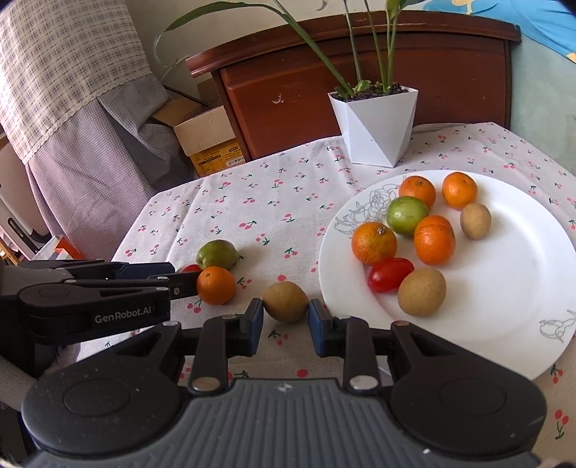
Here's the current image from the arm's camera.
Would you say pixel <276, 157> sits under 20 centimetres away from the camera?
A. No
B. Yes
A
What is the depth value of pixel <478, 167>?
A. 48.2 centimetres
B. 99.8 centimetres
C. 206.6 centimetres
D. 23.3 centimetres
D
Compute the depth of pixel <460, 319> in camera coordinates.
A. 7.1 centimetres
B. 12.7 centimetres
B
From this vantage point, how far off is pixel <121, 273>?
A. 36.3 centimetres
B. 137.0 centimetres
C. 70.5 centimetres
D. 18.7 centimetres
D
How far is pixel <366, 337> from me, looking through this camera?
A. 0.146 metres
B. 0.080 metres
B
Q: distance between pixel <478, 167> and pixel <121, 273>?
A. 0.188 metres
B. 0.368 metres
B
